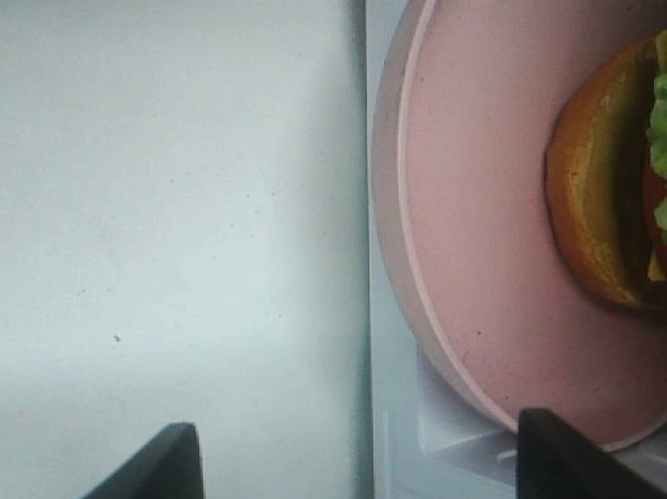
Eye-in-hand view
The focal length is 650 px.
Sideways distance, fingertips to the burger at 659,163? I'd say 10.7 cm to the right.
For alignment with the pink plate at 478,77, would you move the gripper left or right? Right, as far as I can tell.
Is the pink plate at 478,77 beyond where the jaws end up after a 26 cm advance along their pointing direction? No.
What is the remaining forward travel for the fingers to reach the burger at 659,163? The burger at 659,163: 12.3 cm.
